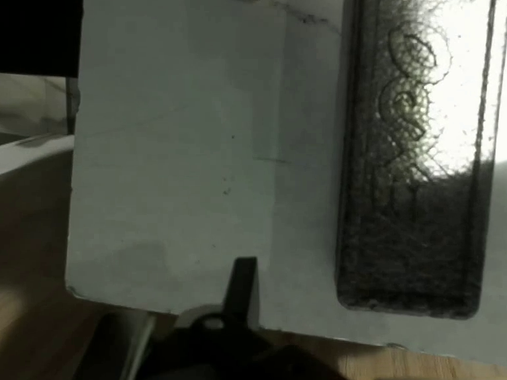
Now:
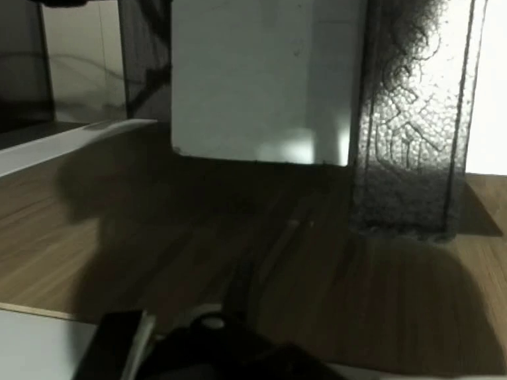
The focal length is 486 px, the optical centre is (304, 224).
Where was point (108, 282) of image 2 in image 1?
[8, 371]
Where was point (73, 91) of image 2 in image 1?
[9, 100]
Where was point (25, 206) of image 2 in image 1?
out of view
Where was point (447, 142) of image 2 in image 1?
moved
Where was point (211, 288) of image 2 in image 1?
out of view
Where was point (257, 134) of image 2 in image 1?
[174, 287]
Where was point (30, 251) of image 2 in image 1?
out of view
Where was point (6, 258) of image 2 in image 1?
out of view
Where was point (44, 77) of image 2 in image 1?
out of view
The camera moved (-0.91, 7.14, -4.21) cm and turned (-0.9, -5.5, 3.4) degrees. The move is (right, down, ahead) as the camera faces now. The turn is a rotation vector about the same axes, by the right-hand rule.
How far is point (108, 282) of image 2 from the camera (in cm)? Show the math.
Match in image 1: (8, 371)
Lens distortion: small
Without the rotation = (8, 371) rotated by (0.9, 5.5, -3.4) degrees = (78, 371)
Shift in y = 371 - 282 = 89 px
Pixels from centre = 371 - 224 = 147 px
Depth = (focal length * move down - pixels from centre * move ahead) / shift = (486 * 7.14 - 147 * (-4.21)) / 89 = (3470.04 - (-618.87)) / 89 = 4088.91 / 89 = 45.9 cm
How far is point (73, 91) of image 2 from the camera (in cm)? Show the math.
Match in image 1: (9, 100)
Lens distortion: small
Without the rotation = (9, 100) rotated by (0.9, 5.5, -3.4) degrees = (62, 114)
Shift in y = 114 - 91 = 23 px
Pixels from centre = 114 - 224 = -110 px
Depth = (focal length * move down - pixels from centre * move ahead) / shift = (486 * 7.14 - (-110) * (-4.21)) / 23 = (3470.04 - 463.1) / 23 = 3006.94 / 23 = 130.7 cm
